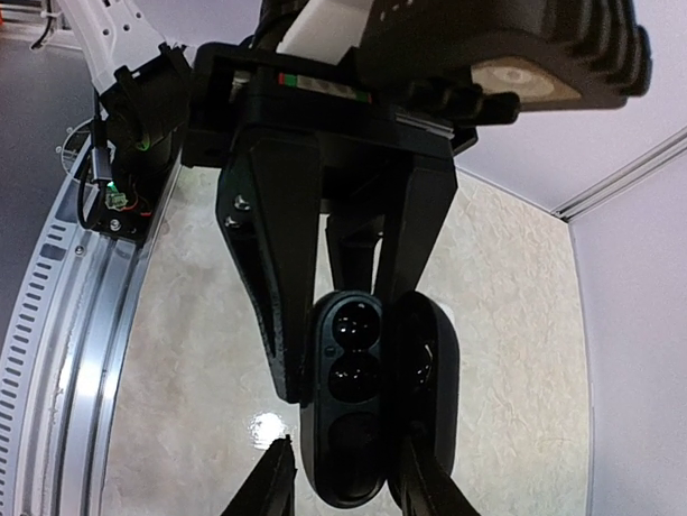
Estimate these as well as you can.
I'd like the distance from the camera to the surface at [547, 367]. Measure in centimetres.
52.9 centimetres
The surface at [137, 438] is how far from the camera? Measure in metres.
0.291 metres
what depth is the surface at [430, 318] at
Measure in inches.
3.9 inches
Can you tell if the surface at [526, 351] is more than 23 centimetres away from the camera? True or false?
True
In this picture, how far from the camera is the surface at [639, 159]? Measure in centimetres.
56.0 centimetres
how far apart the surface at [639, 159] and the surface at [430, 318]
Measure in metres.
0.737 metres
